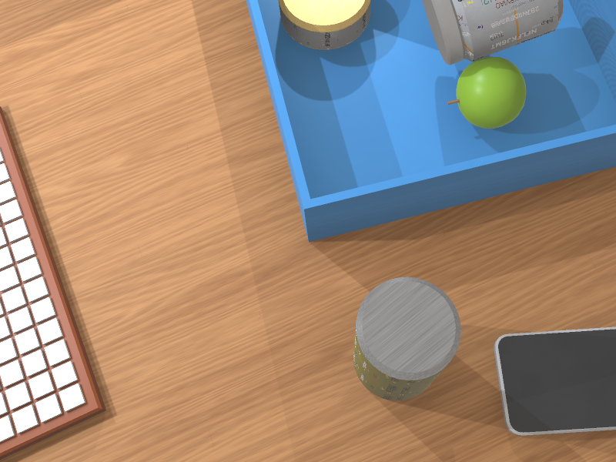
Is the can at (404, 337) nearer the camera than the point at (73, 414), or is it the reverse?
The can at (404, 337) is nearer.
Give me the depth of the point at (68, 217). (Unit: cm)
It's about 60.2 cm away.
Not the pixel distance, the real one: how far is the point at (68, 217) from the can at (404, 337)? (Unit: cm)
Close to 32.8 cm.
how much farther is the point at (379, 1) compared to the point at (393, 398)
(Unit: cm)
My estimate is 14.2 cm.
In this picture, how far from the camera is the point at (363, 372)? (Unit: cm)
Somewhere near 48.5 cm.
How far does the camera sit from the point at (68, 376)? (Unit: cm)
Its depth is about 53.7 cm.
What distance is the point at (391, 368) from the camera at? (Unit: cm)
42.3 cm from the camera.
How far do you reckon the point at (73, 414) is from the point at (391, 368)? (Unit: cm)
The distance is about 26.0 cm.
